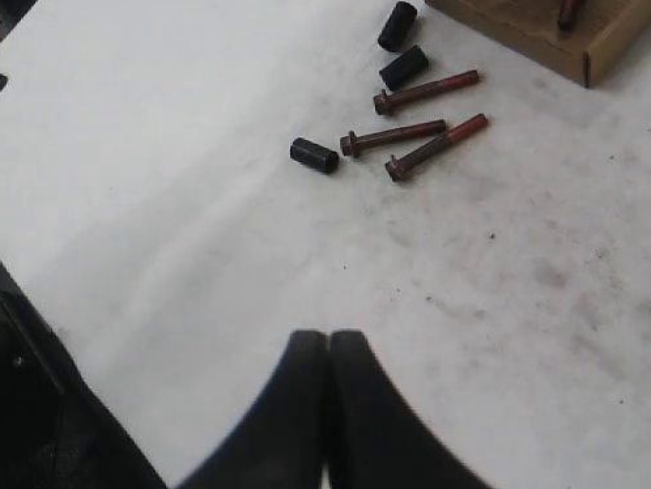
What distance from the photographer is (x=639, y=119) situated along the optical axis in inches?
14.93

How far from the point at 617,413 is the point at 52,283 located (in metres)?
0.430

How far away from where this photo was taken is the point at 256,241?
467 millimetres

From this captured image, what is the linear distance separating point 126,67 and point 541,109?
0.386 m

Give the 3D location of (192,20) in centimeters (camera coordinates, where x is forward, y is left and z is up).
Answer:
(57.9, 12.2, 20.6)

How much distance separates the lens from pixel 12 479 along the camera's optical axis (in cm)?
47.5

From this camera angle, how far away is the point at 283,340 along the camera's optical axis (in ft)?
1.417

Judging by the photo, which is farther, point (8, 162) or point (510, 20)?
point (8, 162)

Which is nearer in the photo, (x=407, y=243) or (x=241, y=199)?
(x=407, y=243)

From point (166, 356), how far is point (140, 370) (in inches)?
0.92

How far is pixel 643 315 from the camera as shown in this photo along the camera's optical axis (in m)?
0.346

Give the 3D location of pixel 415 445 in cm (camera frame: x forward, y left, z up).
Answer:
(8.0, -1.1, -2.4)

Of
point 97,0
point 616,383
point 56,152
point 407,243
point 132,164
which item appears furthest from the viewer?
point 97,0

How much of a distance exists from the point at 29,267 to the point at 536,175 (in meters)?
0.422

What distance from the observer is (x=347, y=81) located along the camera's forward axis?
1.576ft

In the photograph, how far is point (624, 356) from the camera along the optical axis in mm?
344

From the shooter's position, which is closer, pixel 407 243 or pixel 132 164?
pixel 407 243

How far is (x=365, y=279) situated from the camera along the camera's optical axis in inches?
16.58

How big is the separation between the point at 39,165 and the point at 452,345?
42.5 centimetres

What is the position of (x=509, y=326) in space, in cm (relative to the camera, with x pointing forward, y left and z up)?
(37.3, -10.6, -4.7)

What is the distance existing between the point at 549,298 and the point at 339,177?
6.56 inches

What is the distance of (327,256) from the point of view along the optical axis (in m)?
0.438

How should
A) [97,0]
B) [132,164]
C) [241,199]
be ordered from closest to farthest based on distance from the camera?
[241,199], [132,164], [97,0]
